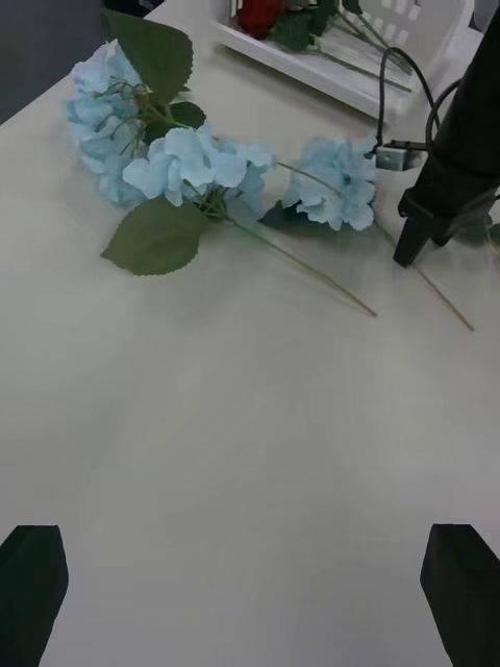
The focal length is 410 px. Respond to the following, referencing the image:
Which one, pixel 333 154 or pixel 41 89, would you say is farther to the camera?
pixel 41 89

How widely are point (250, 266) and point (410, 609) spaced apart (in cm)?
34.0

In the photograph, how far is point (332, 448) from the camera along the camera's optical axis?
366 mm

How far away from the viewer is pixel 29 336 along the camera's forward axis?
1.181ft

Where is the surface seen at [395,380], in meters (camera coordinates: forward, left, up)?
(0.412, -0.149, -0.048)

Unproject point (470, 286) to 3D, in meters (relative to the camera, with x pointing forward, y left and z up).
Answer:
(0.499, -0.273, 0.059)

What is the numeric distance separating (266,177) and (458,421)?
36.0 cm

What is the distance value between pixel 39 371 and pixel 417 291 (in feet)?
1.33

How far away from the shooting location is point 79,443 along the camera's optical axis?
1.070 ft

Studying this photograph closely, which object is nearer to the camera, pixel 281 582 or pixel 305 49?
pixel 281 582

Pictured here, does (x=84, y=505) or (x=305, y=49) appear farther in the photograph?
(x=305, y=49)

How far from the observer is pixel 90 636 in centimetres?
27.0

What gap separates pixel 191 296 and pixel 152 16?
537 mm

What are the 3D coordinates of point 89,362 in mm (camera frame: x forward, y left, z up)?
(359, 140, -25)

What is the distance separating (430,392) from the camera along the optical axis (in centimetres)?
41.5

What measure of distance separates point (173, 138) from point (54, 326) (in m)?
0.20

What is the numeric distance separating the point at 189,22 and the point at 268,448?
2.265 ft

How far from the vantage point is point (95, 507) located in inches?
12.09

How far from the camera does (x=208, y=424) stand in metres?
0.35

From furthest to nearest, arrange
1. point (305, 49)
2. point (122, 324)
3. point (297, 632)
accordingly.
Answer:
point (305, 49), point (122, 324), point (297, 632)

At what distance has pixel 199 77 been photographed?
0.59m

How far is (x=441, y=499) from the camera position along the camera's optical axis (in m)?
0.36

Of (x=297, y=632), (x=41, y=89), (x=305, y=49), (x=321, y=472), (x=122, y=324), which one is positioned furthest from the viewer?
(x=41, y=89)
